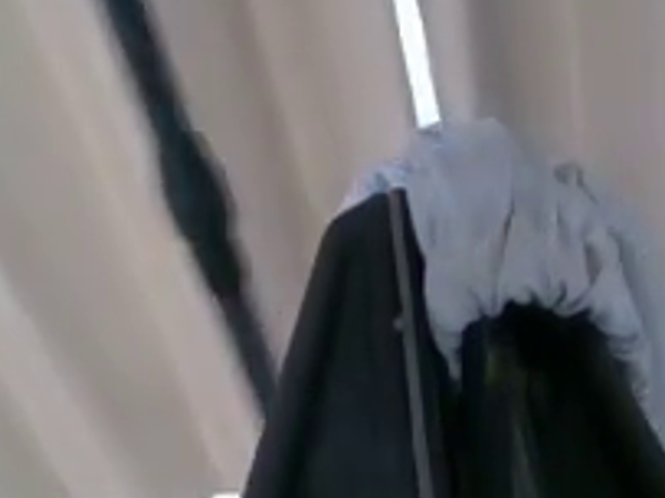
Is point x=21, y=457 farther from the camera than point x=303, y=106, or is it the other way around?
point x=21, y=457
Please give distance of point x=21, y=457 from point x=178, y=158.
0.770 m
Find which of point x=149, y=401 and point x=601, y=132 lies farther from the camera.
point x=149, y=401
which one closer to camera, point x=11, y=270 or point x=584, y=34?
point x=584, y=34
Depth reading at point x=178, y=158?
0.510 m
